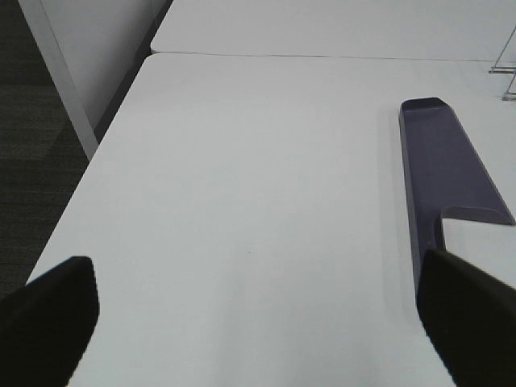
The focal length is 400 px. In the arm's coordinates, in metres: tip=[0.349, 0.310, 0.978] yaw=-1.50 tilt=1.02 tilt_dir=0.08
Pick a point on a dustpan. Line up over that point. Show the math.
Dustpan: at (447, 169)
Spot straight below the gripper: below the picture
Offset right in the picture ≈ 0.234 m
Offset up in the picture ≈ 0.254 m
Picture right, in the arm's axes = (cos(yaw), sin(yaw)) = (cos(-1.50), sin(-1.50)) = (0.071, -0.997)
Picture up, in the arm's axes = (-sin(yaw), cos(yaw)) = (0.997, 0.071)
Move = offset right * picture right + offset up * picture up = 0.234 * (0.071, -0.997) + 0.254 * (0.997, 0.071) = (0.270, -0.215) m
Goal = tip + move = (0.349, 0.310) + (0.270, -0.215) = (0.619, 0.095) m
Distance to move = sqrt(0.270^2 + (-0.215)^2) = 0.345 m
Already lined up (within 0.02 m)? 0.345 >= 0.02, so no
